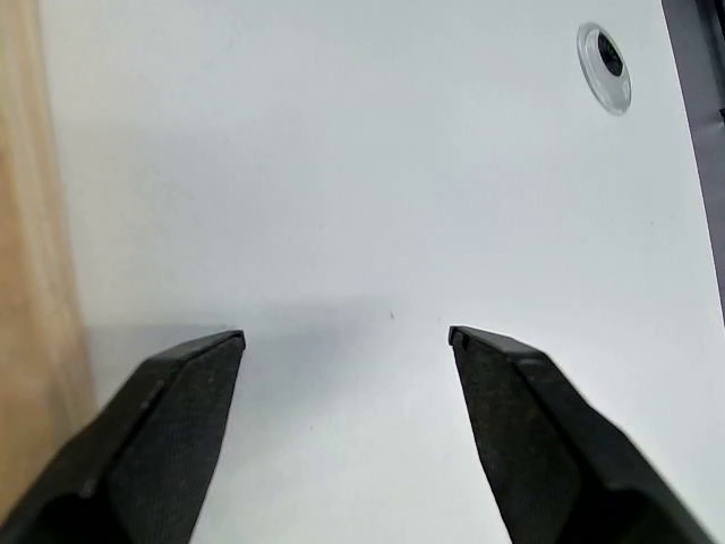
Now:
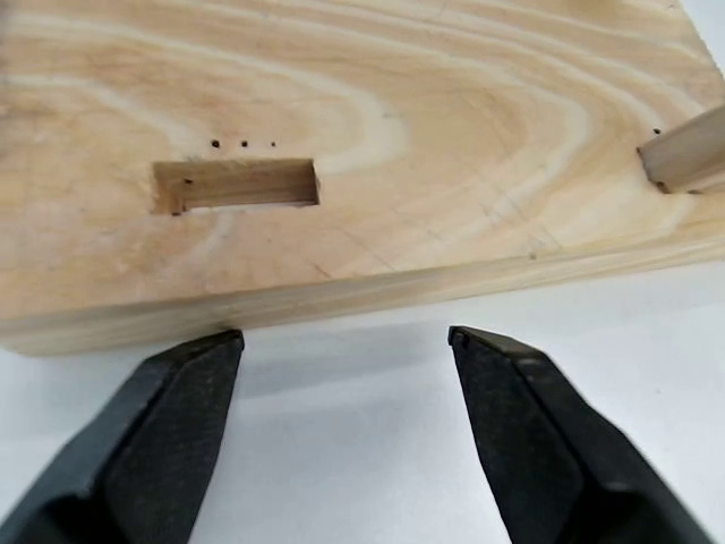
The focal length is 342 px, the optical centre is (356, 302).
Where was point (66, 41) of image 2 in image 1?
out of view
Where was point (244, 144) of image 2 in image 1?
out of view
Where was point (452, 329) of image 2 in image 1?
on the gripper
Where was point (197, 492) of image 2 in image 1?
on the gripper
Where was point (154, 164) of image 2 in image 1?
out of view
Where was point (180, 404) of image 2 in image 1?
on the gripper
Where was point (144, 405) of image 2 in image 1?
on the gripper
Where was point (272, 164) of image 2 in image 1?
out of view
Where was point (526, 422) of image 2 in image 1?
on the gripper
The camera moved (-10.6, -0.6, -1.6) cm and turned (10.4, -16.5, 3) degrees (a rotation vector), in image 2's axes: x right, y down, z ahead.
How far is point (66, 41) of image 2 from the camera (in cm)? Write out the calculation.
In image 1: out of view, so can't triangulate
Estimated depth ≈ 8.9 cm
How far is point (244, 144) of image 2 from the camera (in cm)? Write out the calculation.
In image 1: out of view, so can't triangulate
Estimated depth ≈ 8.8 cm
